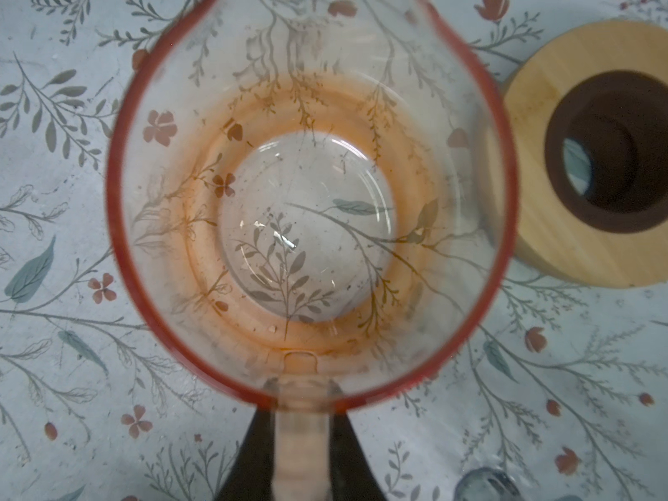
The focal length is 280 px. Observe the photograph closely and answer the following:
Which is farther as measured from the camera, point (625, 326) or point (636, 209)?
point (625, 326)

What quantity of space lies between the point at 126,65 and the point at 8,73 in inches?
2.34

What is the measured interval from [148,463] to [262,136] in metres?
0.158

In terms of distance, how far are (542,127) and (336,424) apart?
12.9 cm

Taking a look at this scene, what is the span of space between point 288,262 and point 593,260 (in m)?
0.124

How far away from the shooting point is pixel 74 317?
12.4 centimetres

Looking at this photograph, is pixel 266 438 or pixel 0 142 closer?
pixel 266 438

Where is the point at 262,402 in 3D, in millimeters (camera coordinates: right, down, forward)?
(-19, 37, 72)

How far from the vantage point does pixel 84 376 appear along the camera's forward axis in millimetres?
125

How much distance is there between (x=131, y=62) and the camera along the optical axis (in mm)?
127

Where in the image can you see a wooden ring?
[532, 242]

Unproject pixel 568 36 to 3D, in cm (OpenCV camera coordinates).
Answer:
(9.2, -8.0, 12.1)

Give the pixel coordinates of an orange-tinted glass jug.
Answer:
(308, 226)

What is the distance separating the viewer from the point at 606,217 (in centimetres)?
12.3

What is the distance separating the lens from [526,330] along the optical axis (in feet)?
0.486

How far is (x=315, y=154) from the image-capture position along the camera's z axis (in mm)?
136

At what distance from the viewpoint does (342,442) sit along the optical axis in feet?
0.235

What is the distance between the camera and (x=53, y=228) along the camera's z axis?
123 mm
